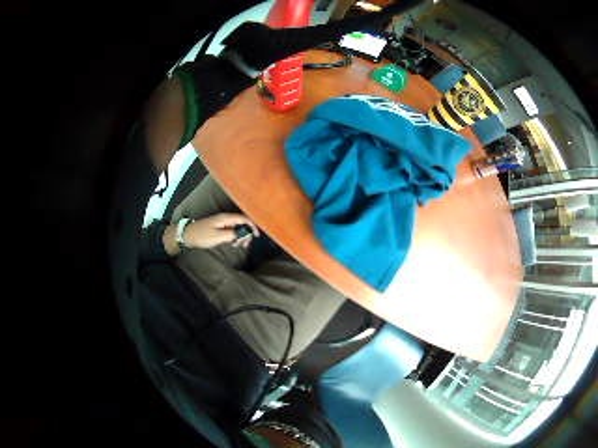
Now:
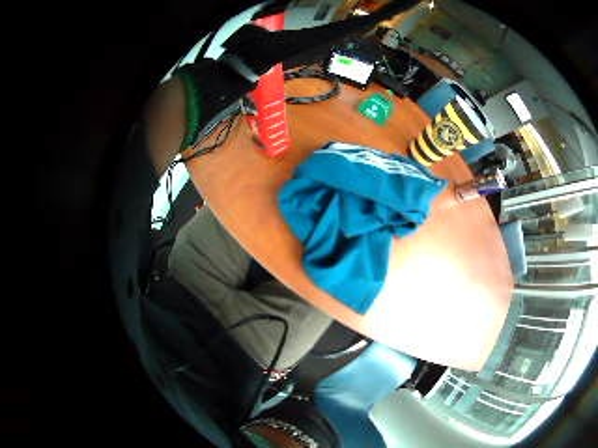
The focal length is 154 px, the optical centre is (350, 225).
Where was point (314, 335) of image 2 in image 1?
[321, 321]
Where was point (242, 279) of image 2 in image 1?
[242, 259]
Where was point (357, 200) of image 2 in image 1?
[379, 153]
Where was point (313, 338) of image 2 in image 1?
[318, 325]
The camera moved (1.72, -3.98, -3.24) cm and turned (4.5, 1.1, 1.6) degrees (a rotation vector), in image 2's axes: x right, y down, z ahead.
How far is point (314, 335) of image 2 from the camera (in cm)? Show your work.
In image 1: (321, 321)
Lens distortion: too large to triangulate
Depth by eye: about 32.9 cm
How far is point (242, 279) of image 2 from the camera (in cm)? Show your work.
In image 1: (242, 259)
Lens distortion: too large to triangulate
Depth by eye: about 36.4 cm
